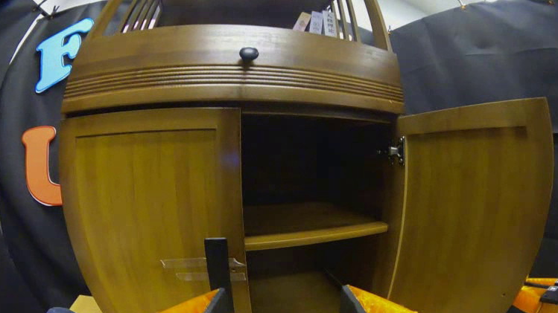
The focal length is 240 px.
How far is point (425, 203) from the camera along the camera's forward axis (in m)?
0.319

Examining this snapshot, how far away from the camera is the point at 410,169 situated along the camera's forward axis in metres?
0.354

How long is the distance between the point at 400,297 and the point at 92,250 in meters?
0.541

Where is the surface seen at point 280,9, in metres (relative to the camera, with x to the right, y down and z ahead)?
(-0.003, -0.588, 0.681)

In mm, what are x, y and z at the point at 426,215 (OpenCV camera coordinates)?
(234, 100, 315)

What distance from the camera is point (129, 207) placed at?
267mm

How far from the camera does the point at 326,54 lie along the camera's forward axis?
339mm

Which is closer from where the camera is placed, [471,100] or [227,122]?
[227,122]

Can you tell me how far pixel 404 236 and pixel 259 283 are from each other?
455 mm

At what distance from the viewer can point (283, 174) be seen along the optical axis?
0.640 m

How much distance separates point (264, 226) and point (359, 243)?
0.234 m

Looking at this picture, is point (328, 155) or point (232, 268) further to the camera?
point (328, 155)

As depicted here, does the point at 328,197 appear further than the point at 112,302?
Yes

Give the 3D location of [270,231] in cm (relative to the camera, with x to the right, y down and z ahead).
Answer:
(-1.4, 14.1, 37.6)

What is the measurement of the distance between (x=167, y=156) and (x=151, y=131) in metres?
0.044

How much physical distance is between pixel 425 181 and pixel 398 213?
0.085 metres

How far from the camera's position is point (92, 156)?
0.247 meters

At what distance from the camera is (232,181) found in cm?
30.9

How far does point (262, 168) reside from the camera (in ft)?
2.044

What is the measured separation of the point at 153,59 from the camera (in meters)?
0.271

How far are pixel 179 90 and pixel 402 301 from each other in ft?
1.781
